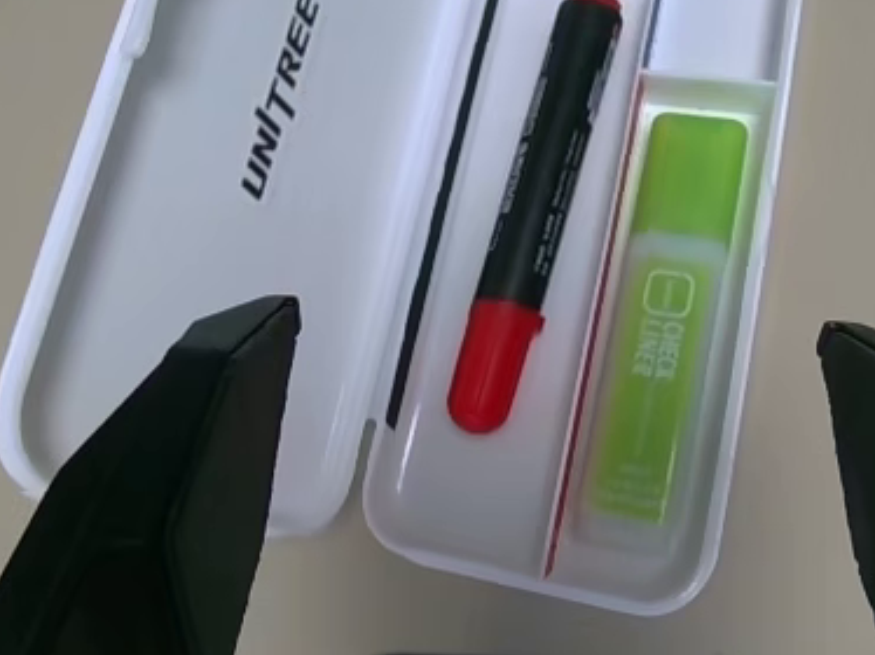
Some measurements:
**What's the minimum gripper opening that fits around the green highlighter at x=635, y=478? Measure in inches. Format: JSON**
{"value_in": 0.9}

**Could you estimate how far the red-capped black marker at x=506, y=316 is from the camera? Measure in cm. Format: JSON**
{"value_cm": 22.7}

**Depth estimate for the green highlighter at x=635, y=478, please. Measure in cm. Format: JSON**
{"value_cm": 21.4}

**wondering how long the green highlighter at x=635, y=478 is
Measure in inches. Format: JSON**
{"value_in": 4.3}

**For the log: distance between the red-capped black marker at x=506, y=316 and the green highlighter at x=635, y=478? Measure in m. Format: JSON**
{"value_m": 0.049}

